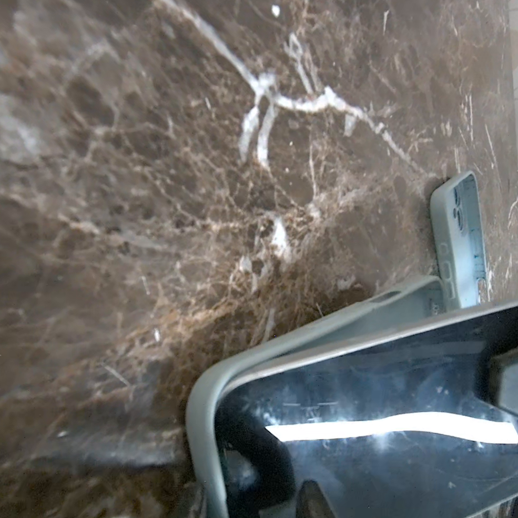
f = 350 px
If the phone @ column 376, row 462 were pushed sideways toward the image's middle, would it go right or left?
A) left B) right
A

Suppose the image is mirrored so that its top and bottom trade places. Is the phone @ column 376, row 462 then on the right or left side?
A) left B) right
B

